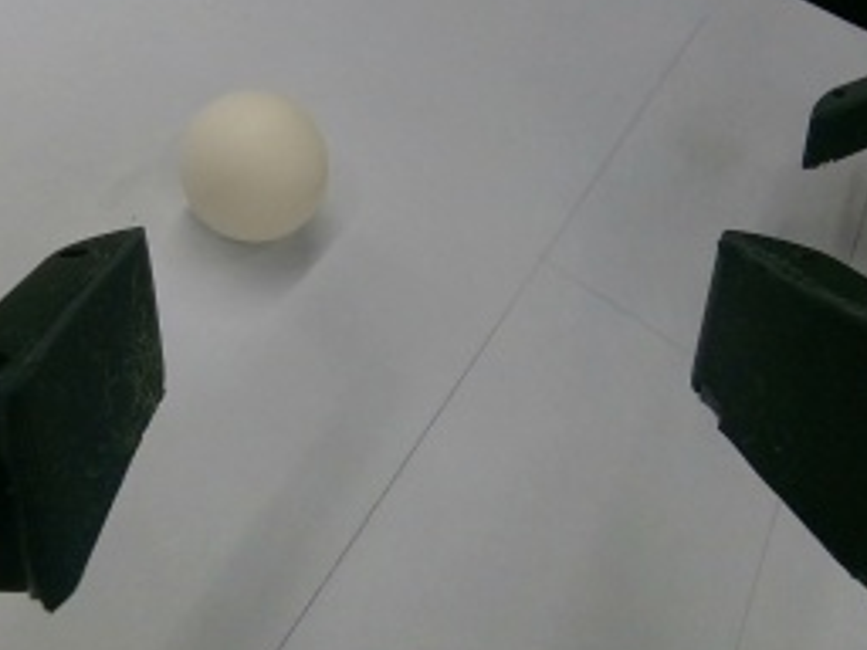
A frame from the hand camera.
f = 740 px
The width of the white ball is four centimetres.
